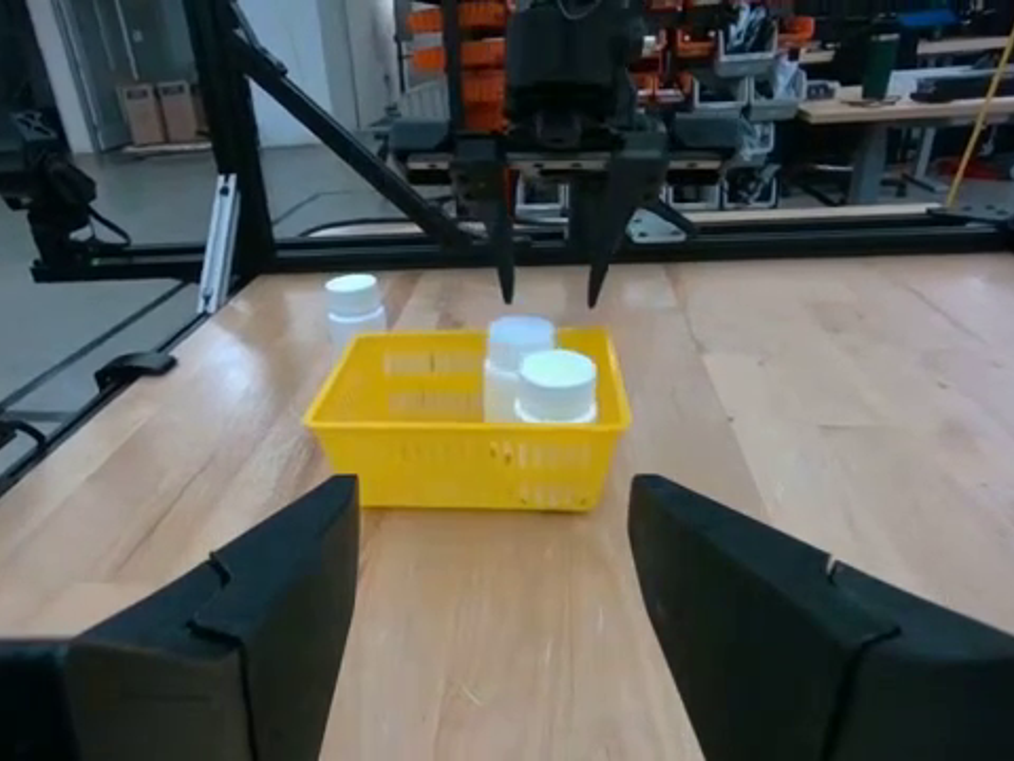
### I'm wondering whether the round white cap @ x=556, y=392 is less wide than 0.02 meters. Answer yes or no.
no

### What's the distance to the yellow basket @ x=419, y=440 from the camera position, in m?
The yellow basket @ x=419, y=440 lies at roughly 0.327 meters from the camera.

